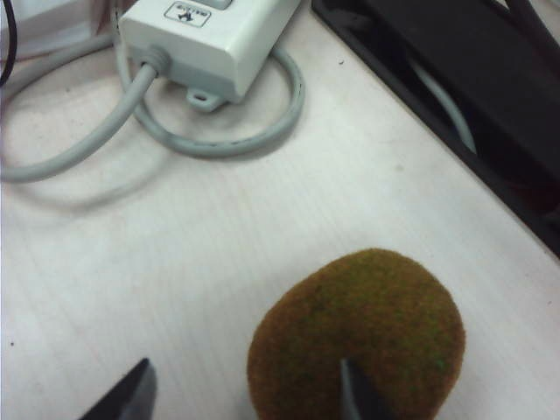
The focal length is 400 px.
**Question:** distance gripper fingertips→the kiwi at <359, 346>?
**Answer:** 28mm

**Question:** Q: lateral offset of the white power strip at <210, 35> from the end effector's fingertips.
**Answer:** 26mm left

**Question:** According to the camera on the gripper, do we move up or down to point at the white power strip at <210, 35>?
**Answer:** Up

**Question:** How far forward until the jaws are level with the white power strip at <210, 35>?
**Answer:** 123mm

